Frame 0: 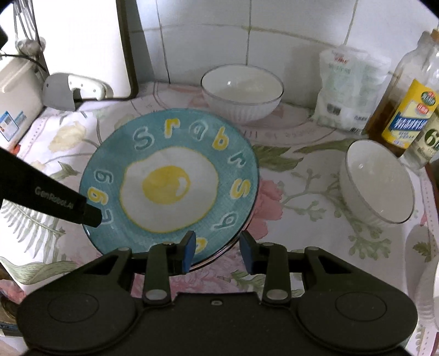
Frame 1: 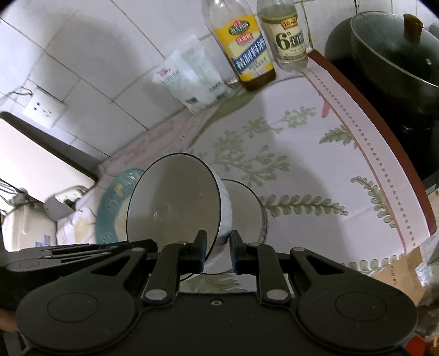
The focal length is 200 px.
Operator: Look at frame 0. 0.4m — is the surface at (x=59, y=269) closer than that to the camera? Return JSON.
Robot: {"result": true}
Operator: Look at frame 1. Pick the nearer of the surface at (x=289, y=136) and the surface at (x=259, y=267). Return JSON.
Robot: {"result": "surface at (x=259, y=267)"}
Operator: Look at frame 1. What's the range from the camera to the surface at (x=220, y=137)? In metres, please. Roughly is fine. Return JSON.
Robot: {"result_m": 0.37}
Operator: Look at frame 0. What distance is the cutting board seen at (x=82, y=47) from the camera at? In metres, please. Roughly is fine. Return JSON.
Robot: {"result_m": 0.25}
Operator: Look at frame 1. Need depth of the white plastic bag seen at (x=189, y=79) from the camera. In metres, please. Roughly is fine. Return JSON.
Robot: {"result_m": 0.35}
